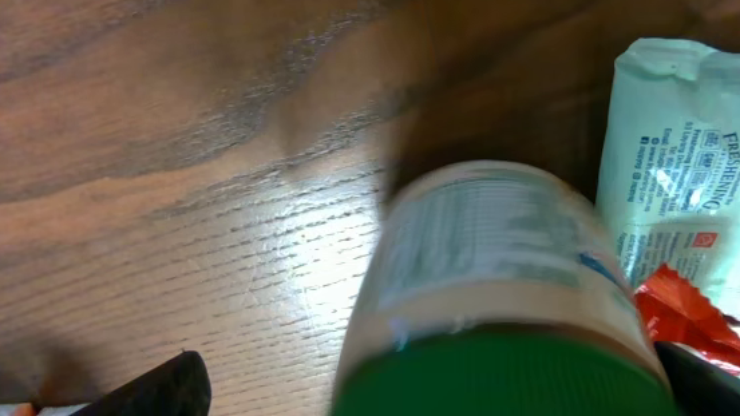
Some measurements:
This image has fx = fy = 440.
If a laser pointer held at the green-lidded jar @ (509, 309) put its dot on the white packet @ (689, 135), in which direction across the image was it shining, left or right?

right

Sliding the green-lidded jar @ (509, 309) straight sideways out of the frame, which way is the longer trip, left or right?

left

If the items were listed from top to bottom as they appear in the image, would the white packet @ (689, 135) come before the green-lidded jar @ (509, 309)?

yes

